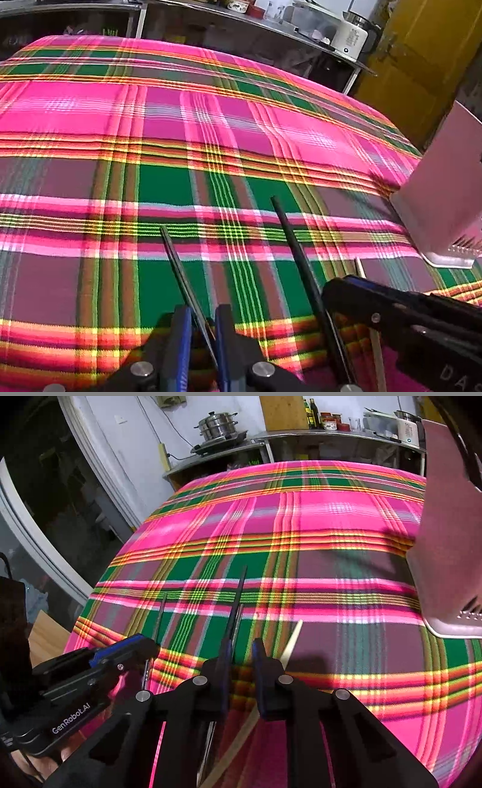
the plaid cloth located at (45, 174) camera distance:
0.15m
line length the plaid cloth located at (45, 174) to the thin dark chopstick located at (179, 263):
0.10m
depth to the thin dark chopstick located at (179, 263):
0.14m
